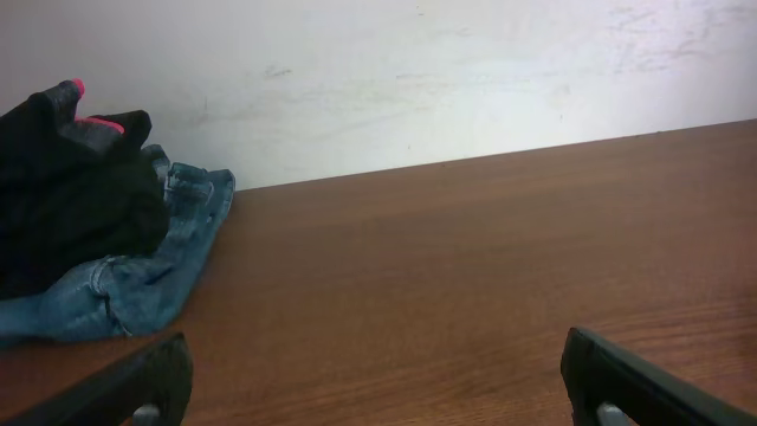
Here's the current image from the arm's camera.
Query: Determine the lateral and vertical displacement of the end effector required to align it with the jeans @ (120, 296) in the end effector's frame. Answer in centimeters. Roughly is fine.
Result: Left 23 cm, down 14 cm.
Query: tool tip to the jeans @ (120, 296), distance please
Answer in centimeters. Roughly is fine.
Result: Approximately 33 cm.
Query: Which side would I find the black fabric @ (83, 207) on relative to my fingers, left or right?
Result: Left.
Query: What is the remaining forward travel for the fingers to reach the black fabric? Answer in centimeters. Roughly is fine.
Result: Approximately 24 cm.
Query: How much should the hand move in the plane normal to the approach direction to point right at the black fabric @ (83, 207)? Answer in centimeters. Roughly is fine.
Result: Left 27 cm, down 7 cm.
